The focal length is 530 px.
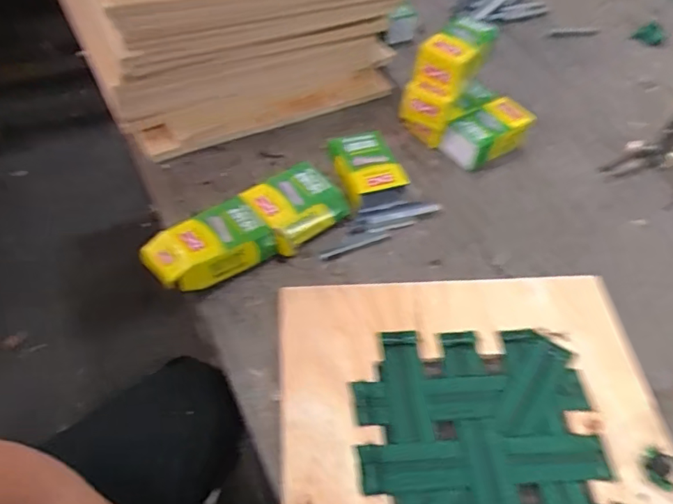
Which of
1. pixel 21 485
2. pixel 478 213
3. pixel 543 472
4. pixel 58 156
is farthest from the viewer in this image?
pixel 58 156

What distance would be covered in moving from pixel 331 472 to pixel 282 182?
14.28 inches

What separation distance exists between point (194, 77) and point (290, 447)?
1.622 ft

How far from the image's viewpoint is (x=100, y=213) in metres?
1.439

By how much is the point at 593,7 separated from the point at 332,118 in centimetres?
69.1

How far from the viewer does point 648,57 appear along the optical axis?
3.329 feet

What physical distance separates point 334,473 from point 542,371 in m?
0.258

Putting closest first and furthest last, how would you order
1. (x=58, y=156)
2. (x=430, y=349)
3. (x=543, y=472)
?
(x=543, y=472) → (x=430, y=349) → (x=58, y=156)

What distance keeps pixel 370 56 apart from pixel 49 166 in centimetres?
99.6

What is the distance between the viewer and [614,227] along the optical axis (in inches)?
29.28

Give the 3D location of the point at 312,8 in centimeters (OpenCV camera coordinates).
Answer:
(-3.2, -32.1, 69.3)

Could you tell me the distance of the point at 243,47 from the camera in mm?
710

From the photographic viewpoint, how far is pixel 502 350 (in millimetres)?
600

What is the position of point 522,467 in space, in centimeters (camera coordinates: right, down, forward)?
(18.4, 21.4, 52.3)

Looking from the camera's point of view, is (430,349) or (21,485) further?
(430,349)

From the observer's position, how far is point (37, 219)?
1.338m

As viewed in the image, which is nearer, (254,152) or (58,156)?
(254,152)

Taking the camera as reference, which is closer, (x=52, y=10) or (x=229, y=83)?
(x=229, y=83)

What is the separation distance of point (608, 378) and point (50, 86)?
55.72 inches

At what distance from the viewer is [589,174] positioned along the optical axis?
801 mm

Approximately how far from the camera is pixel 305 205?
2.228ft

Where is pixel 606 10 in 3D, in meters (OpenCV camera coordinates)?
(0.569, -0.511, 1.112)

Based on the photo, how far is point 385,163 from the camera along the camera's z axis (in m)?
0.739
